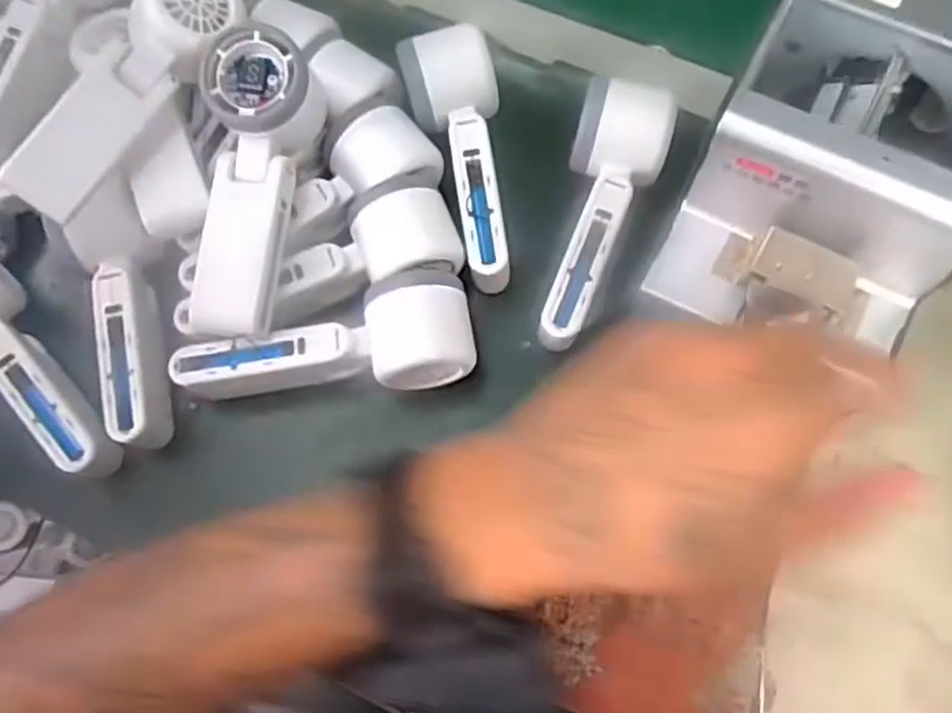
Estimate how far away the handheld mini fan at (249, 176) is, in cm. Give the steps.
Edge pixels: (267, 23), (253, 336)
Actual size ≈ 17.9 cm
Size in pixels = √((267 − 253)² + (336 − 23)²) = 313 px
Focal length ≈ 740 px
Depth = focal length × actual size ÷ size in pixels = 740 × 17.9 ÷ 313 = 42.3 cm
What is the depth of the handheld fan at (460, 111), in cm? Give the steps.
Edge pixels: (428, 31), (502, 291)
Actual size ≈ 16.4 cm
Size in pixels = √((502 − 428)² + (291 − 31)²) = 270 px
Depth = focal length × actual size ÷ size in pixels = 740 × 16.4 ÷ 270 = 44.9 cm
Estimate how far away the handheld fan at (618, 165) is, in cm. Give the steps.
Edge pixels: (634, 82), (563, 351)
Actual size ≈ 16.3 cm
Size in pixels = √((634 − 563)² + (351 − 82)²) = 278 px
Depth = focal length × actual size ÷ size in pixels = 740 × 16.3 ÷ 278 = 43.4 cm
